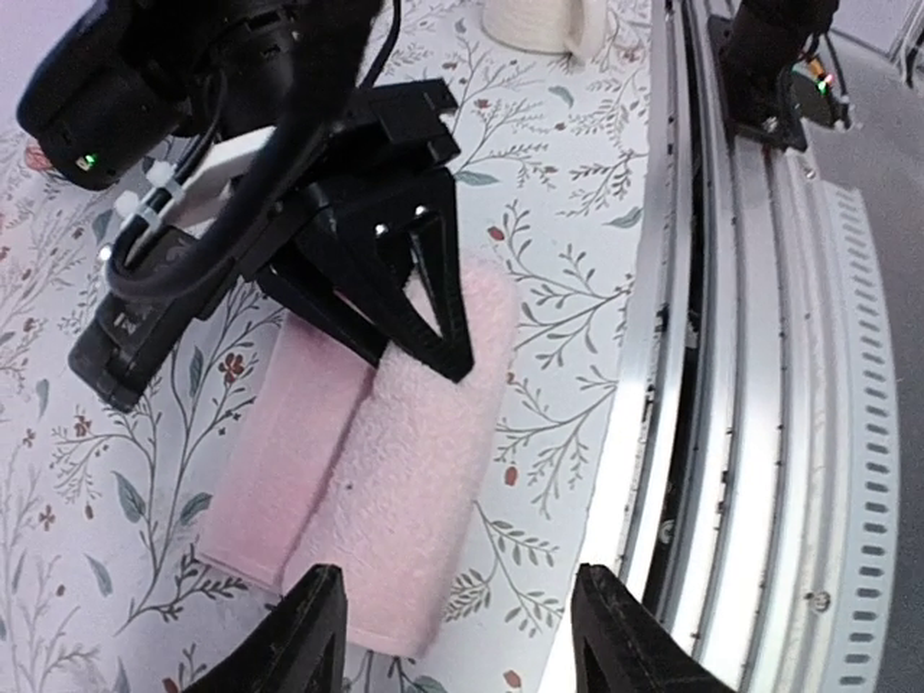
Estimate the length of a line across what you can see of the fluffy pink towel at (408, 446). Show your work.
True span ≈ 5.1 cm
Edges: (354, 421), (481, 480)
Span in the image = √((481 − 354)² + (480 − 421)²) = 140 px
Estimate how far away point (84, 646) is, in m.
0.165
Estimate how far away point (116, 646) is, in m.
0.167
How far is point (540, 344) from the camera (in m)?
0.230
